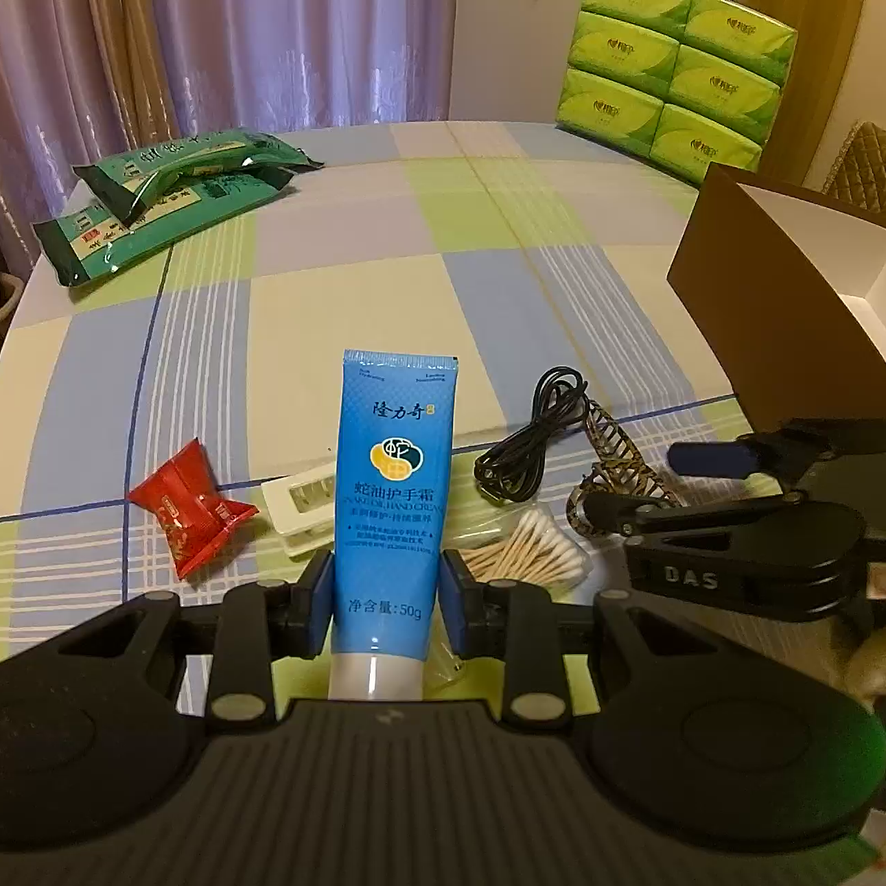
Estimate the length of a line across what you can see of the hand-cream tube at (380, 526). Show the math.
True size ≈ 3.3 cm
Endpoints: (334, 524), (443, 531)
Apparent size = √((443 − 334)² + (531 − 524)²) = 109 px
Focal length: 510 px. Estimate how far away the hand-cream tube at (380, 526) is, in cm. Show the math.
Depth = focal length × true size / apparent size = 510 × 3.3 / 109 = 15.4 cm
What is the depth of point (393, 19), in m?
0.98
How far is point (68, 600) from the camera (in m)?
0.22
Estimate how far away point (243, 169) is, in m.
0.42
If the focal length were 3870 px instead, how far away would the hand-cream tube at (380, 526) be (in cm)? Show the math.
Depth = focal length × true size / apparent size = 3870 × 3.3 / 109 = 117.2 cm
